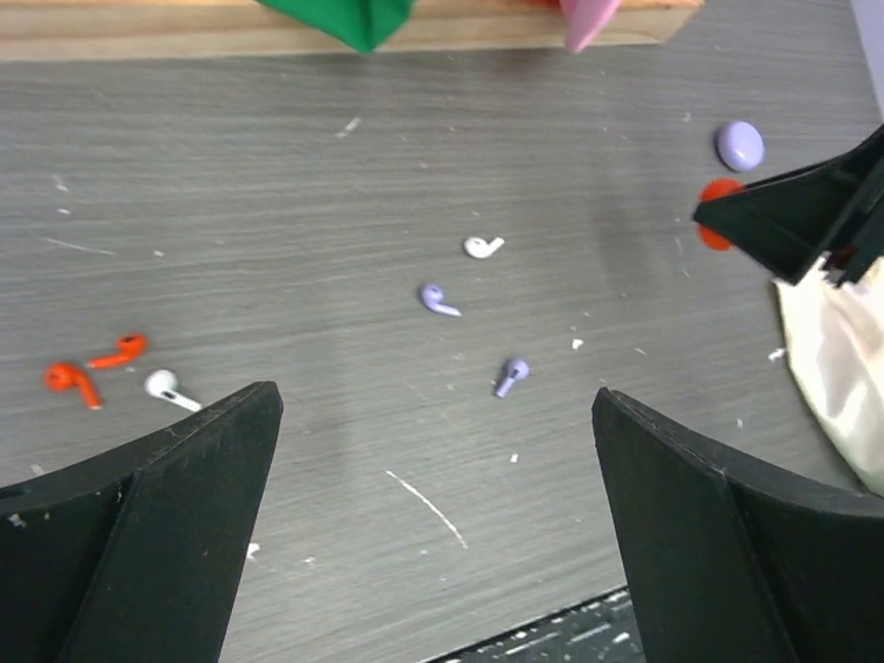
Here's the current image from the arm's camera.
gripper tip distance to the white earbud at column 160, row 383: 9.2 inches
